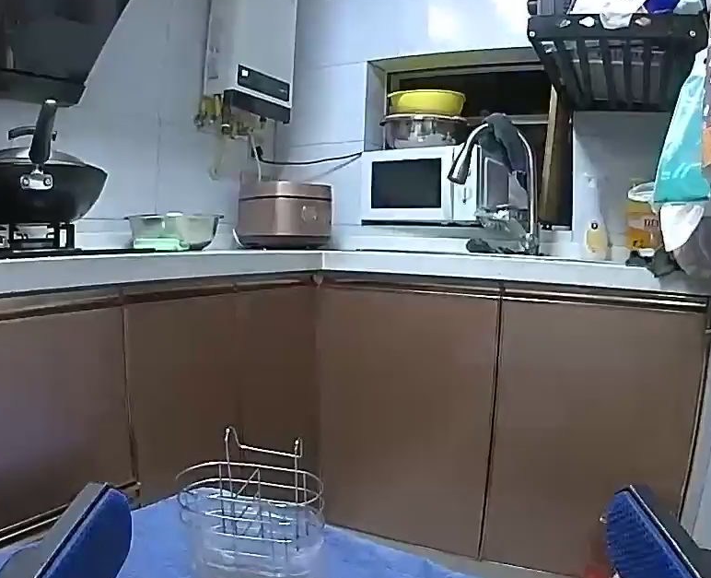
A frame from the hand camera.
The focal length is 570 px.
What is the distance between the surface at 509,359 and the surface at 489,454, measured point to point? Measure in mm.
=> 220 millimeters
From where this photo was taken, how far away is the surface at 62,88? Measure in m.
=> 1.210 meters
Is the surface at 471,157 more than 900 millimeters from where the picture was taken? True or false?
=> true
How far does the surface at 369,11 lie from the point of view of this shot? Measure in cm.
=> 188.9 centimeters
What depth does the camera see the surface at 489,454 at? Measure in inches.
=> 47.2 inches
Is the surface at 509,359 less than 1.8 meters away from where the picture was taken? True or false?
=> true
